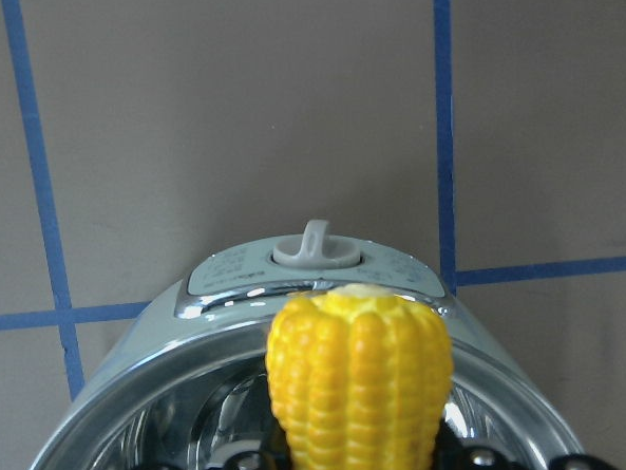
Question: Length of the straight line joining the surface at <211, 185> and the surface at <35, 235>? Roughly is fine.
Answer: 109mm

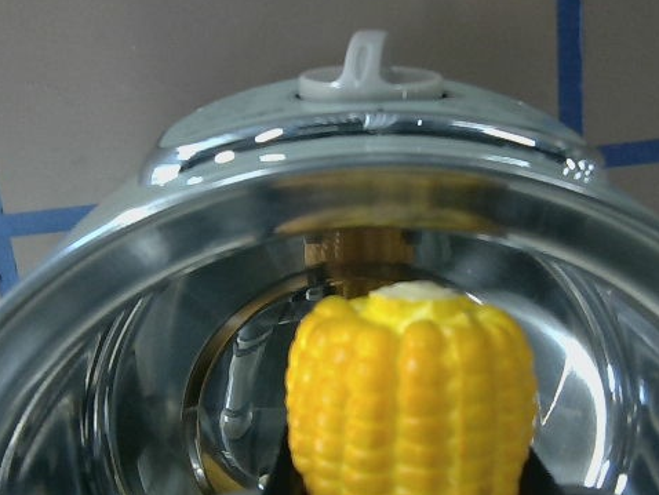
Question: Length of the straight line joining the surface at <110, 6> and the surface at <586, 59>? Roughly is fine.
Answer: 186mm

